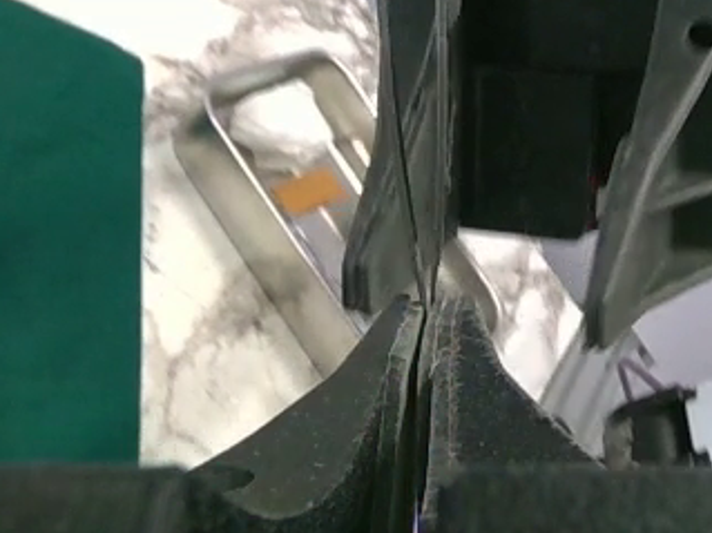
1. Out of pixel <85, 286> and pixel <487, 320>, which is closer in? Answer in a sentence.
The closer one is pixel <85, 286>.
2. Out of pixel <291, 250> and pixel <36, 342>, which is closer in? Answer in a sentence.
The closer one is pixel <36, 342>.
3. Out of pixel <114, 157> and pixel <210, 34>, which is closer in? Answer in a sentence.
The closer one is pixel <114, 157>.
